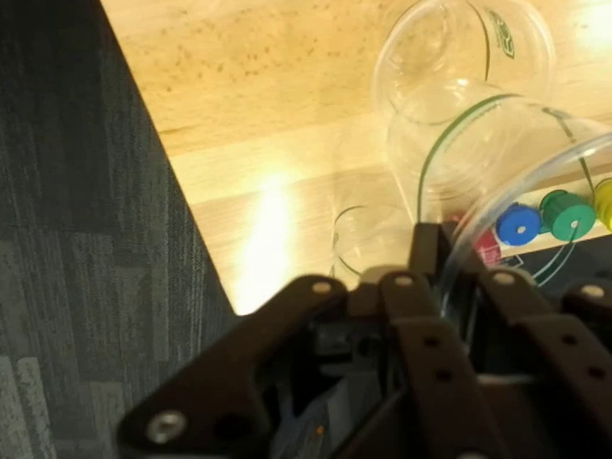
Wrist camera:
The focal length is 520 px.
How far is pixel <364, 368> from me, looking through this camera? 4.7 inches
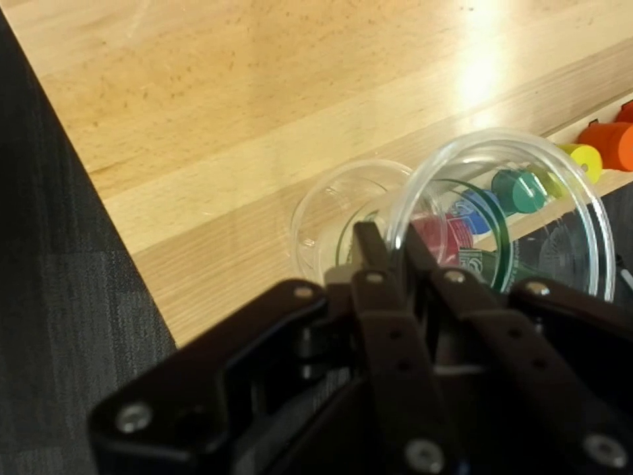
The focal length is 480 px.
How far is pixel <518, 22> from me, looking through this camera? 15.3 inches
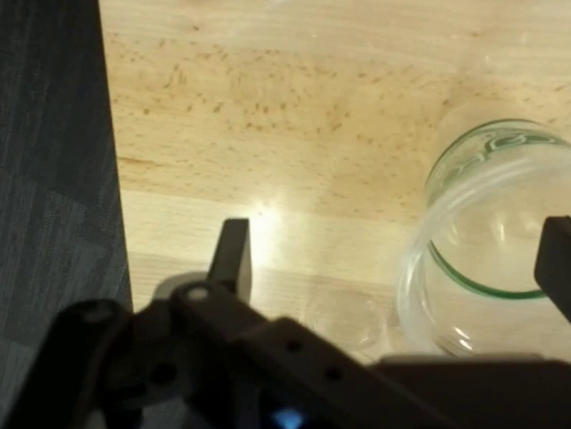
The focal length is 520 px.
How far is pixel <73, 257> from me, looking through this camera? 53.5 inches
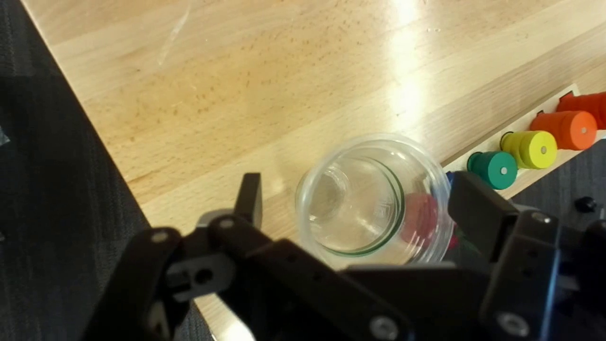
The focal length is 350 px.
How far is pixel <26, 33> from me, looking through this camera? 37.2 inches
